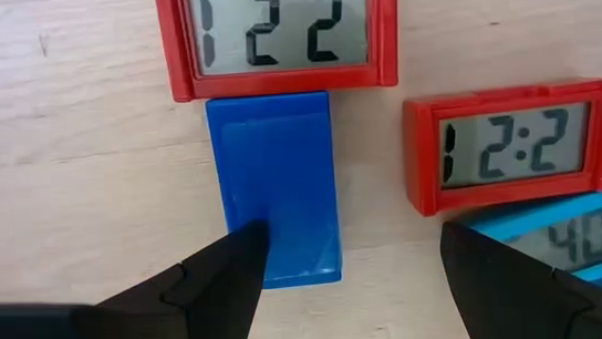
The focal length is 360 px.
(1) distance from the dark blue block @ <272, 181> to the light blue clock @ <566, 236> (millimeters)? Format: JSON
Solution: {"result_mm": 94}
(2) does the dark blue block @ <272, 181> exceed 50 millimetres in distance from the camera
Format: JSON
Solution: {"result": true}
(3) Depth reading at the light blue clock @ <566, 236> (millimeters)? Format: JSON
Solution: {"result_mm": 108}
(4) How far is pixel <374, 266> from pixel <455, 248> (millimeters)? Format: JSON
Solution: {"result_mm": 40}
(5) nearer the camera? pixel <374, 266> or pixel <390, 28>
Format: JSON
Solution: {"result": "pixel <390, 28>"}
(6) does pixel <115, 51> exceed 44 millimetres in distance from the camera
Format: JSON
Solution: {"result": true}
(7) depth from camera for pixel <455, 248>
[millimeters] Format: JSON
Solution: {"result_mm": 94}
